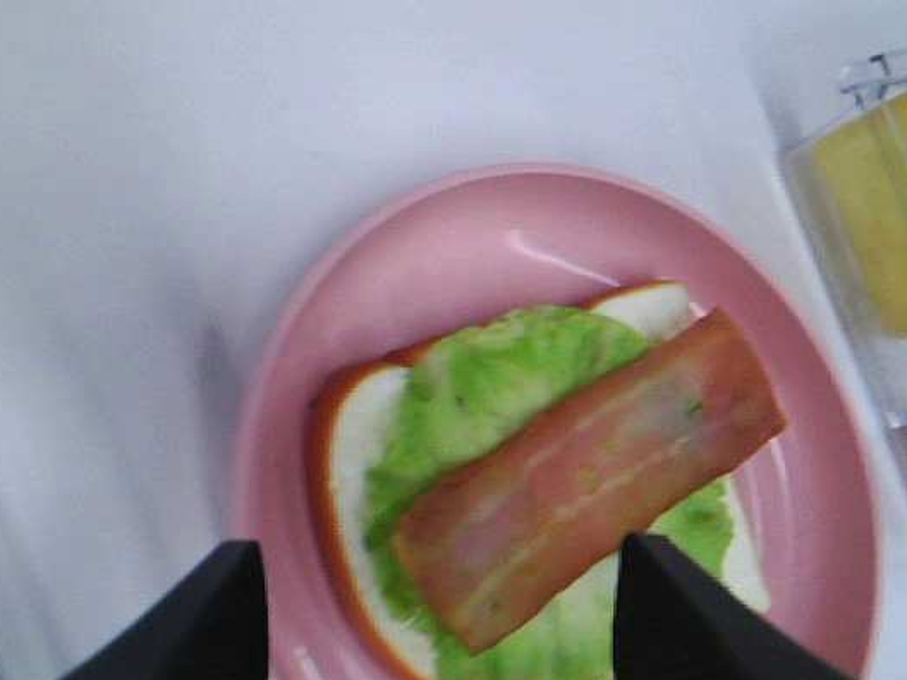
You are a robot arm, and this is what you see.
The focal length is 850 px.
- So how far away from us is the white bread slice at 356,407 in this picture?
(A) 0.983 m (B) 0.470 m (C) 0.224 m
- (C)
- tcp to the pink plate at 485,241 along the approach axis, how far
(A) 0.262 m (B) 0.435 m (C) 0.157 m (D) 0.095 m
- (C)
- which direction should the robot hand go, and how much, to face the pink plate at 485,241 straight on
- Right by 0.017 m / up by 0.018 m.
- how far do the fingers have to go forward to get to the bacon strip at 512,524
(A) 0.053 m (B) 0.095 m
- (B)
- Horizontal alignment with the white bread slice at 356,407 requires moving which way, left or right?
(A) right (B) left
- (B)
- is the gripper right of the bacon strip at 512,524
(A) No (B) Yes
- (A)
